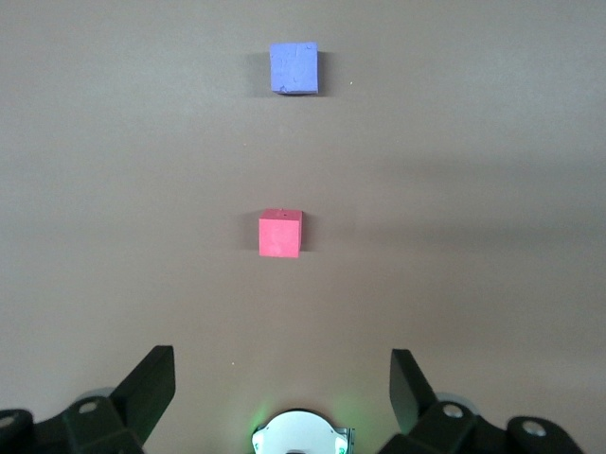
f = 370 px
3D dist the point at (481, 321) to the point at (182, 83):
62.8 cm
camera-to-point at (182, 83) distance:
54.6 cm
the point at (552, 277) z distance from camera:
60.8 cm
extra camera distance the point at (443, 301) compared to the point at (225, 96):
8.3 cm
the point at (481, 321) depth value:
63.8 cm
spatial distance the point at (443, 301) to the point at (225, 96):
48.9 cm
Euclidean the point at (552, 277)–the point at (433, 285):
19.7 cm
